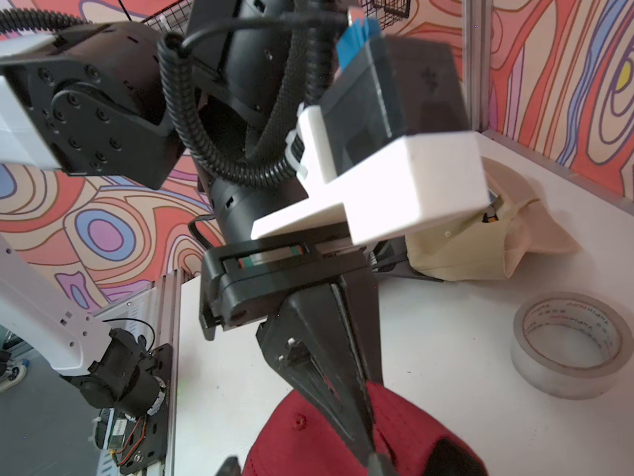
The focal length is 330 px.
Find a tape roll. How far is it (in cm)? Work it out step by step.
Pixel: (575, 311)
Edge pixels: (548, 393), (590, 297)
Size in the image = sqrt((590 - 548)^2 + (393 - 297)^2) = 105 px
True size ≈ 10.8 cm
Depth = focal length * true size / size in the image = 330 * 10.8 / 105 = 33.9 cm
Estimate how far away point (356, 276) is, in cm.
15.6
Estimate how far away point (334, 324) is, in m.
0.145
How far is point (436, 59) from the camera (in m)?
0.091
